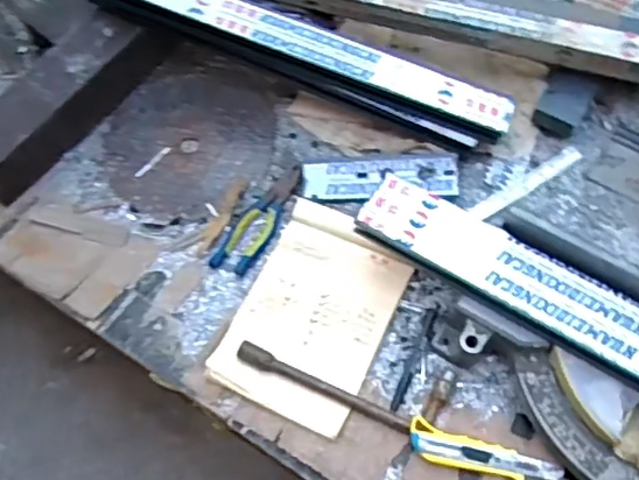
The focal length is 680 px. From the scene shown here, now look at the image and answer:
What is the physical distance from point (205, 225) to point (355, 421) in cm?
33.1

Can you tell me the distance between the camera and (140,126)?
101.1cm

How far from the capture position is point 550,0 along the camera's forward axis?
0.966m

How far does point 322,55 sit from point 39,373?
101.2 centimetres

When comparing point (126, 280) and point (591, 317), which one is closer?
point (591, 317)

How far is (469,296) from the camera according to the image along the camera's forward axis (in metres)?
0.775

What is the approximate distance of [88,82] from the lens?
3.017 feet

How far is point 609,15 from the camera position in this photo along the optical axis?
0.931 metres

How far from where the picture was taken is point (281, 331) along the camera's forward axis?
2.763ft

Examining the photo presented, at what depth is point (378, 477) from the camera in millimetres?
772

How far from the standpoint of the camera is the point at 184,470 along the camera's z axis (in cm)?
143.7

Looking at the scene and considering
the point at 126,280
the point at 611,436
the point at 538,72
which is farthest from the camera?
the point at 538,72

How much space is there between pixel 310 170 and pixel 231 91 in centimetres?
20.1

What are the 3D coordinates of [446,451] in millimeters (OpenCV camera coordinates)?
(143, 239, 773)

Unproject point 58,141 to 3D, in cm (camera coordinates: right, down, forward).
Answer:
(-36.0, -13.6, 94.6)

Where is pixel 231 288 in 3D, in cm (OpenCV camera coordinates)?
(-11.4, 6.3, 88.8)

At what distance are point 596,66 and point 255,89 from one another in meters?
0.486

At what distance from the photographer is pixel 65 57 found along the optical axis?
3.085ft

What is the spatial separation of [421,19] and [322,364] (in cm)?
48.0

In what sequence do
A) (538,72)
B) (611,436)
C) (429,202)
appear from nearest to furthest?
(611,436) → (429,202) → (538,72)

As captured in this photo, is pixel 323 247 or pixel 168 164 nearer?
pixel 323 247

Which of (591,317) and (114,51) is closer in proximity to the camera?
(591,317)

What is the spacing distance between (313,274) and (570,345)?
315 millimetres
